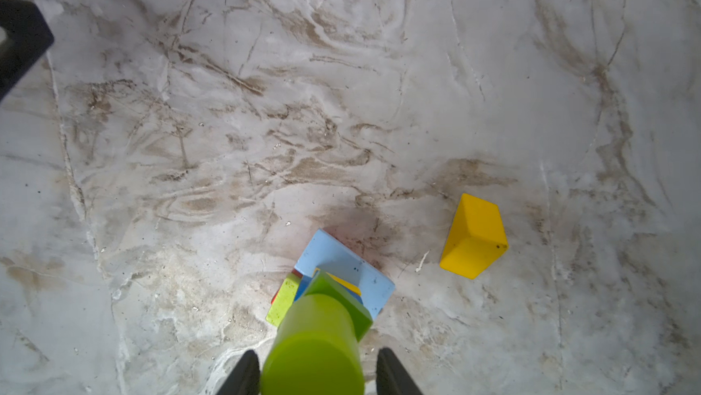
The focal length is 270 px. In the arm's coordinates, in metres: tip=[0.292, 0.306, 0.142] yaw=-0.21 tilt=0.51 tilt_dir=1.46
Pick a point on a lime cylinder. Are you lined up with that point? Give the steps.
Lime cylinder: at (312, 381)
Where the gripper would land: (315, 364)
Gap right in the picture: about 0.000 m
Gap up in the picture: about 0.005 m, after correcting for the viewing angle (in raw pixels, the point is below the landing spot)
Picture right, in the arm's axes = (cos(yaw), sin(yaw)) = (cos(-0.21), sin(-0.21)) = (0.978, -0.208)
Picture up, in the arm's axes = (-sin(yaw), cos(yaw)) = (0.208, 0.978)
Move = gap right * picture right + gap up * picture up = 0.000 * (0.978, -0.208) + 0.005 * (0.208, 0.978) = (0.001, 0.005) m
Target = tip + move = (0.292, 0.306) + (0.001, 0.005) = (0.293, 0.311) m
Length of the move = sqrt(0.001^2 + 0.005^2) = 0.005 m
Lined up (within 0.02 m)? 0.005 < 0.02, so yes
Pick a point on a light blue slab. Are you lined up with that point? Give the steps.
Light blue slab: at (325, 255)
Where the gripper would land: (315, 364)
Gap right in the picture: about 0.002 m
Gap up in the picture: about 0.026 m
Picture right, in the arm's axes = (cos(yaw), sin(yaw)) = (cos(-0.21), sin(-0.21)) = (0.978, -0.208)
Picture up, in the arm's axes = (-sin(yaw), cos(yaw)) = (0.208, 0.978)
Move = gap right * picture right + gap up * picture up = 0.002 * (0.978, -0.208) + 0.026 * (0.208, 0.978) = (0.007, 0.025) m
Target = tip + move = (0.292, 0.306) + (0.007, 0.025) = (0.299, 0.331) m
Length of the move = sqrt(0.007^2 + 0.025^2) = 0.026 m
Lined up (within 0.02 m)? 0.026 >= 0.02, so no
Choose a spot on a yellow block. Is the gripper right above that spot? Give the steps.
Yellow block: at (475, 243)
Where the gripper would land: (315, 364)
Gap right in the picture: about 0.107 m
Gap up in the picture: about 0.031 m
Picture right, in the arm's axes = (cos(yaw), sin(yaw)) = (cos(-0.21), sin(-0.21)) = (0.978, -0.208)
Picture up, in the arm's axes = (-sin(yaw), cos(yaw)) = (0.208, 0.978)
Move = gap right * picture right + gap up * picture up = 0.107 * (0.978, -0.208) + 0.031 * (0.208, 0.978) = (0.111, 0.008) m
Target = tip + move = (0.292, 0.306) + (0.111, 0.008) = (0.403, 0.314) m
Length of the move = sqrt(0.111^2 + 0.008^2) = 0.111 m
Lined up (within 0.02 m)? 0.111 >= 0.02, so no
